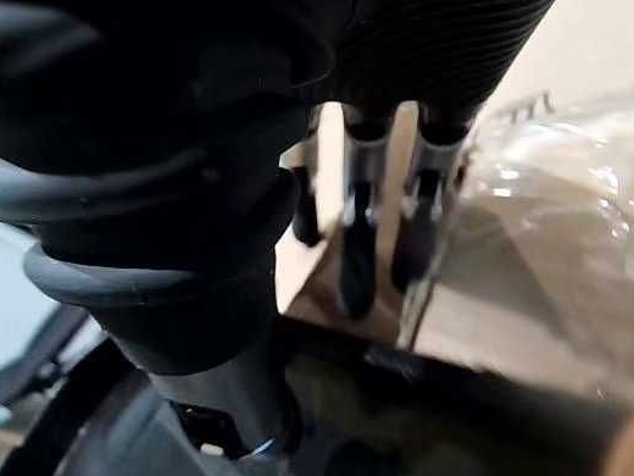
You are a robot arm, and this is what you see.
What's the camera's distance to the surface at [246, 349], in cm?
8.4cm
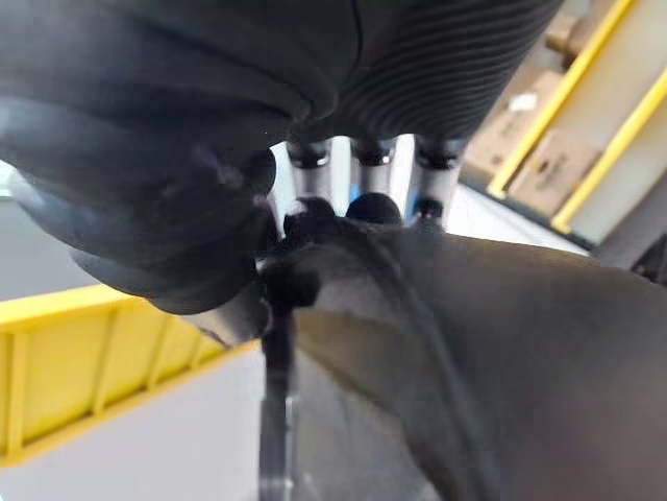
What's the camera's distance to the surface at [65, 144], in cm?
4.3cm
